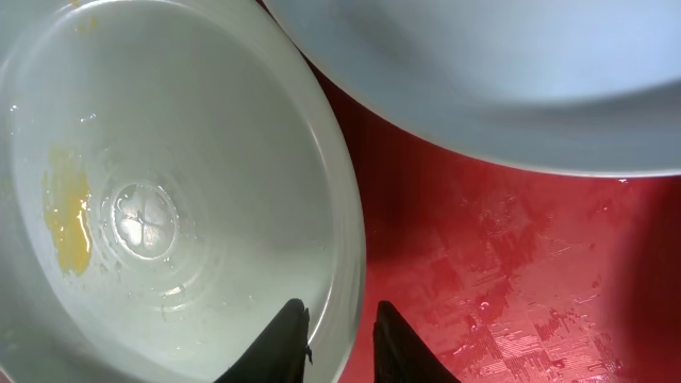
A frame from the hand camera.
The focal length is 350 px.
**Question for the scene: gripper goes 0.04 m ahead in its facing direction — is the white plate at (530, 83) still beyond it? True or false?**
False.

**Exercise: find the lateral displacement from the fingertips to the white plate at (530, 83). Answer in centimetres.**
5.1 cm right.

